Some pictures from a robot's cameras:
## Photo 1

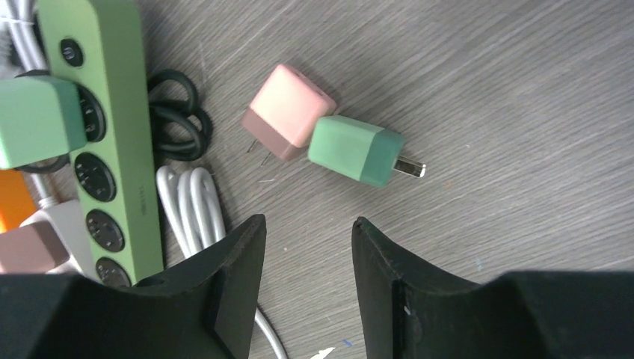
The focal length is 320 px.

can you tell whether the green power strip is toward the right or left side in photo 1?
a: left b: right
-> a
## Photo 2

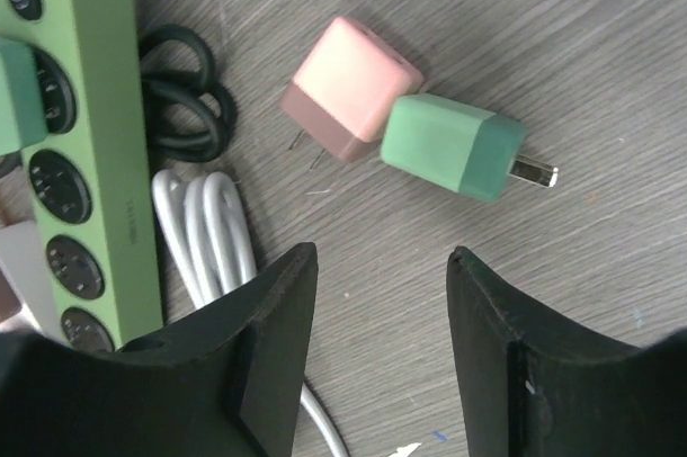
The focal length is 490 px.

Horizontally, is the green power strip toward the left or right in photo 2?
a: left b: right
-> a
